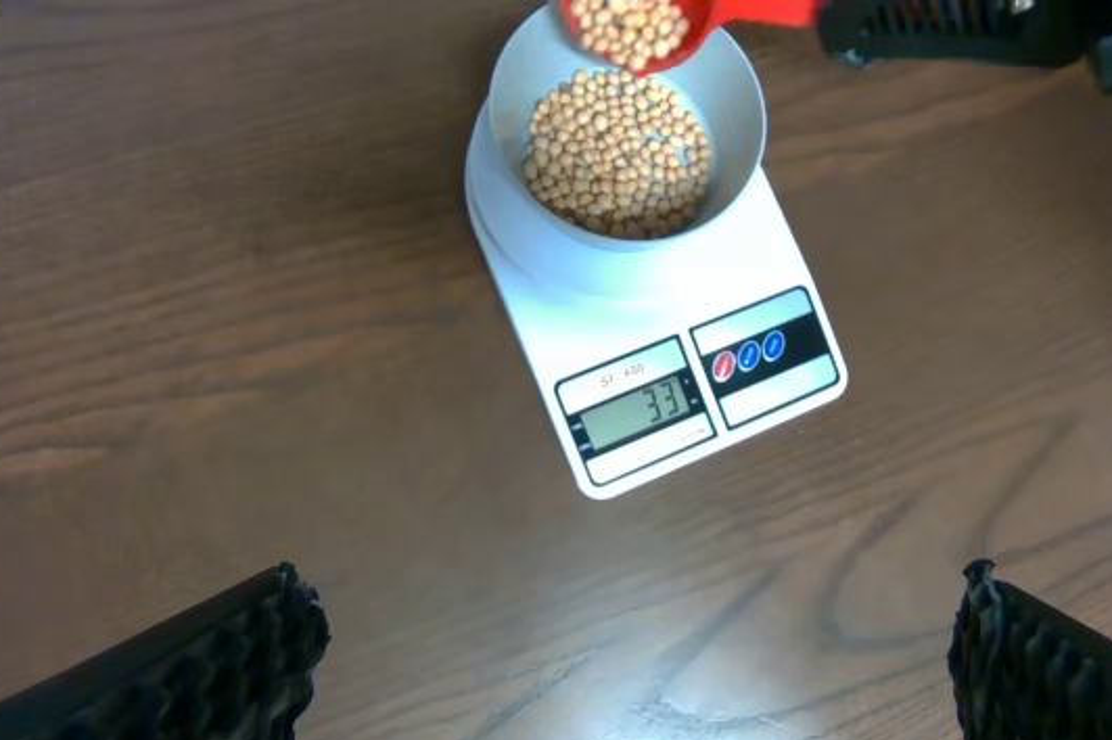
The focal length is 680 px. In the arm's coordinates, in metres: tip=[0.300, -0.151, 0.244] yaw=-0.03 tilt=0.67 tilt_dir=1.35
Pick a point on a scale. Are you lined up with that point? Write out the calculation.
Scale: pixel (676, 337)
Spot straight below the gripper: (565, 539)
Offset right in the image: about 0.050 m
Offset up in the image: about 0.101 m
Image right, in the arm's axes = (cos(yaw), sin(yaw)) = (cos(-0.03), sin(-0.03)) = (1.000, -0.030)
Image up, in the arm's axes = (-sin(yaw), cos(yaw)) = (0.030, 1.000)
Move = offset right * image right + offset up * image up = 0.050 * (1.000, -0.030) + 0.101 * (0.030, 1.000) = (0.053, 0.100) m
New position = tip + move = (0.300, -0.151) + (0.053, 0.100) = (0.353, -0.051) m
Distance to move = sqrt(0.053^2 + 0.100^2) = 0.113 m
Lined up (within 0.02 m)? 0.113 >= 0.02, so no
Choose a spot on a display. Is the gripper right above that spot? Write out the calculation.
Display: pixel (653, 404)
Spot straight below the gripper: (565, 539)
Offset right in the image: about 0.040 m
Offset up in the image: about 0.066 m
Image right, in the arm's axes = (cos(yaw), sin(yaw)) = (cos(-0.03), sin(-0.03)) = (1.000, -0.030)
Image up, in the arm's axes = (-sin(yaw), cos(yaw)) = (0.030, 1.000)
Move = offset right * image right + offset up * image up = 0.040 * (1.000, -0.030) + 0.066 * (0.030, 1.000) = (0.042, 0.065) m
New position = tip + move = (0.300, -0.151) + (0.042, 0.065) = (0.342, -0.086) m
Distance to move = sqrt(0.042^2 + 0.065^2) = 0.077 m
Lined up (within 0.02 m)? 0.077 >= 0.02, so no
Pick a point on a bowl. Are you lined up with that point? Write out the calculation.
Bowl: pixel (542, 59)
Spot straight below the gripper: (565, 539)
Offset right in the image: about -0.021 m
Offset up in the image: about 0.213 m
Image right, in the arm's axes = (cos(yaw), sin(yaw)) = (cos(-0.03), sin(-0.03)) = (1.000, -0.030)
Image up, in the arm's axes = (-sin(yaw), cos(yaw)) = (0.030, 1.000)
Move = offset right * image right + offset up * image up = -0.021 * (1.000, -0.030) + 0.213 * (0.030, 1.000) = (-0.015, 0.214) m
New position = tip + move = (0.300, -0.151) + (-0.015, 0.214) = (0.285, 0.063) m
Distance to move = sqrt((-0.015)^2 + 0.214^2) = 0.215 m
Lined up (within 0.02 m)? 0.215 >= 0.02, so no
